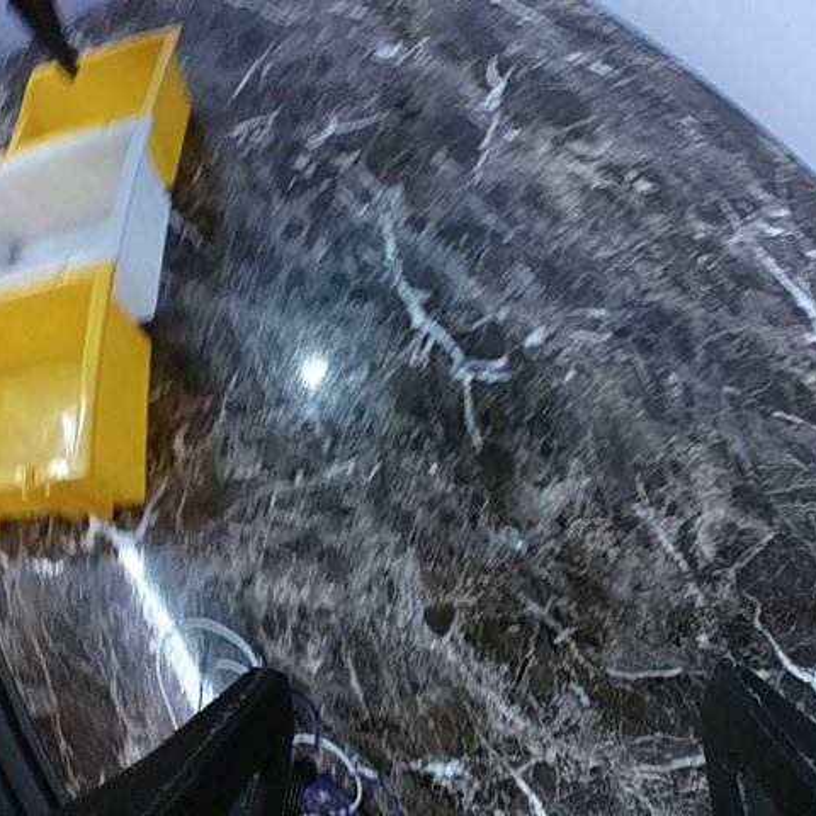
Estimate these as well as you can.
Would taping a card over the left half of the image leave the white bin near (75, 203) mostly uncovered? no
Pushed sideways the short way to the frame's border, which border does the yellow bin near (56, 357) hit, left or right? left
